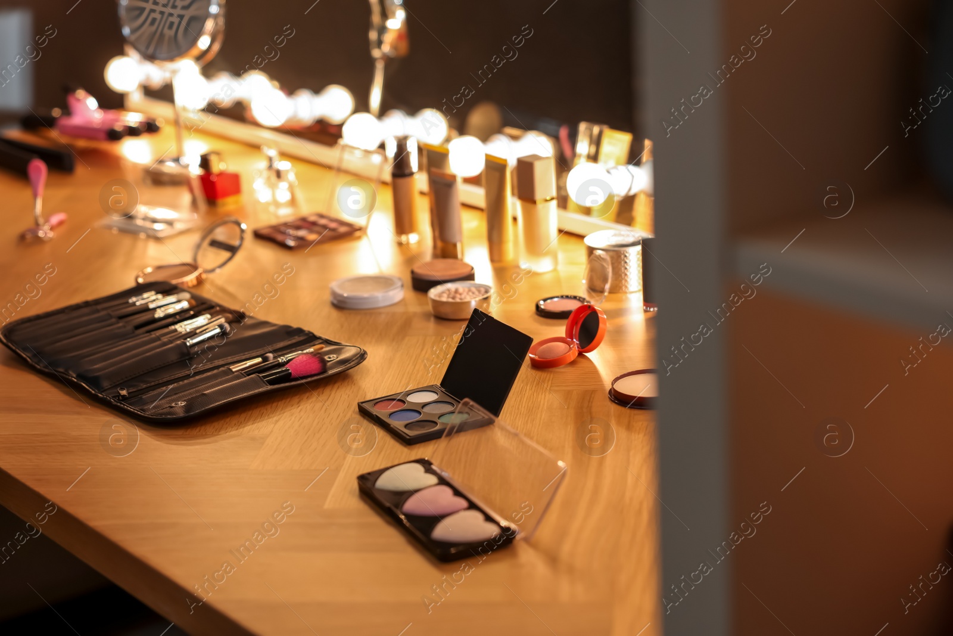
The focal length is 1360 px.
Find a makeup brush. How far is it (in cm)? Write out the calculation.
Location: (284, 359)
Opposite edges: (245, 370), (323, 345)
Apparent size = √((323 − 245)² + (370 − 345)²) = 82 px
True size ≈ 6.6 cm
Distance = focal length × true size / apparent size = 1360 × 6.6 / 82 = 109.5 cm
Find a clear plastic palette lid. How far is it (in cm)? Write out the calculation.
Location: (498, 468)
Opposite edges: (444, 416), (547, 511)
Apparent size = √((547 − 444)² + (511 − 416)²) = 140 px
True size ≈ 9.4 cm
Distance = focal length × true size / apparent size = 1360 × 9.4 / 140 = 91.3 cm
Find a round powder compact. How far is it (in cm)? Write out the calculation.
Location: (573, 340)
Opposite edges: (532, 365), (604, 314)
Apparent size = √((604 − 532)² + (365 − 314)²) = 88 px
True size ≈ 7.3 cm
Distance = focal length × true size / apparent size = 1360 × 7.3 / 88 = 112.8 cm
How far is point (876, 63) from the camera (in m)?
0.619
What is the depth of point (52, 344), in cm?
117.0
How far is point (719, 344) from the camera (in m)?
0.620
